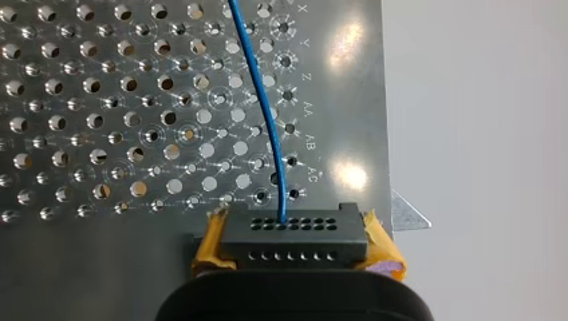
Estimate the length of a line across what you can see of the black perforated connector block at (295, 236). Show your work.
Real size ≈ 3.9 cm
Edge pixels: (223, 236), (365, 236)
Size in the image = 365 − 223 = 142 px
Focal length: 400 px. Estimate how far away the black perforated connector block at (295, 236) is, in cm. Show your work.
Depth = focal length × real size / size in the image = 400 × 3.9 / 142 = 11.0 cm
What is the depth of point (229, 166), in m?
0.240
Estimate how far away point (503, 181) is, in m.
0.284
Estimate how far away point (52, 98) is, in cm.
22.5
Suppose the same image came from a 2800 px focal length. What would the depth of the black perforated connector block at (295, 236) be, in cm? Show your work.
Depth = focal length × real size / size in the image = 2800 × 3.9 / 142 = 76.9 cm
